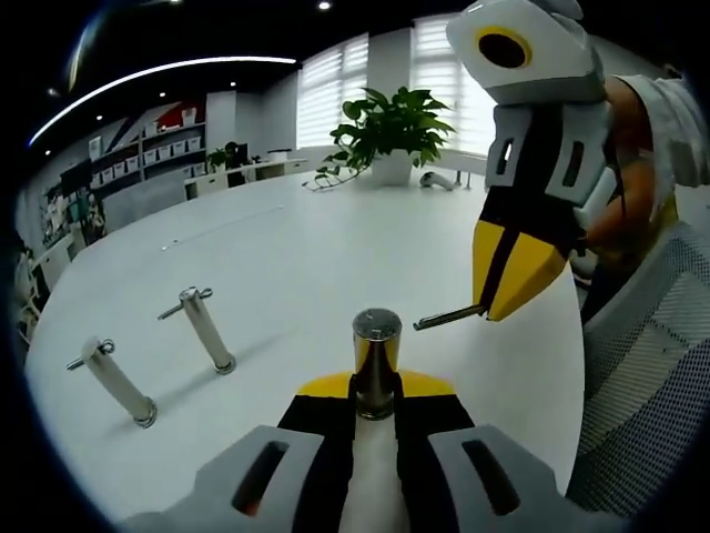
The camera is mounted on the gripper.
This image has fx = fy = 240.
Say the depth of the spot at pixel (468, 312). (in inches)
4.2 in
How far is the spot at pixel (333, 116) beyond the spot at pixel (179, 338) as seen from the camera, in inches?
109.5 in
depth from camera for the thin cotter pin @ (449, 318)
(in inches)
4.0 in
